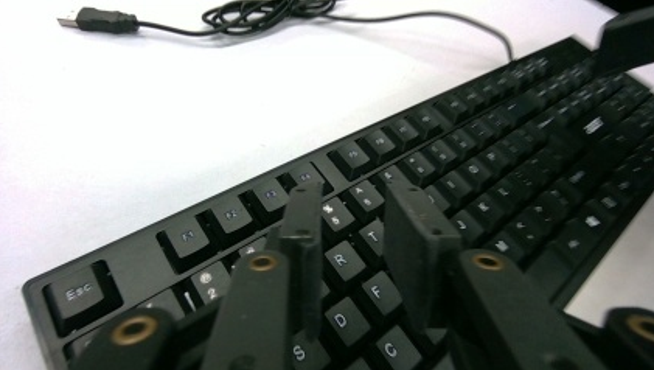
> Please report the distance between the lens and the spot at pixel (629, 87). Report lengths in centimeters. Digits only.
27.4
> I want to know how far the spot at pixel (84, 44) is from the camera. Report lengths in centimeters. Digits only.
21.0
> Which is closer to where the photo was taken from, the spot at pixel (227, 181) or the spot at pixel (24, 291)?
spot at pixel (24, 291)
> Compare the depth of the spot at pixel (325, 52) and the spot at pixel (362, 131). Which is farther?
spot at pixel (325, 52)
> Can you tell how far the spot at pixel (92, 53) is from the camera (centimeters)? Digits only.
20.7
